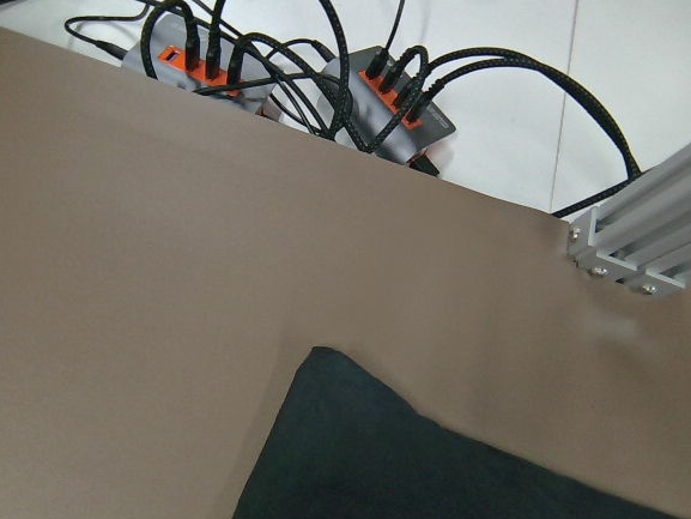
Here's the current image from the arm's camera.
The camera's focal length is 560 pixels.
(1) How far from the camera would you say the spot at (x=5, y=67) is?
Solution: The depth of the spot at (x=5, y=67) is 30.6cm.
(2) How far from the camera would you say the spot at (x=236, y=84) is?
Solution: The depth of the spot at (x=236, y=84) is 37.5cm.
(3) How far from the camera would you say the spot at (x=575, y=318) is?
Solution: The depth of the spot at (x=575, y=318) is 32.3cm.
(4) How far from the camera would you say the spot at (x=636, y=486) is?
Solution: The depth of the spot at (x=636, y=486) is 29.6cm.
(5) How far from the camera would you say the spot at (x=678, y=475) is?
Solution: The depth of the spot at (x=678, y=475) is 30.3cm.
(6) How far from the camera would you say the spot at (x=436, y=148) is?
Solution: The depth of the spot at (x=436, y=148) is 43.8cm.
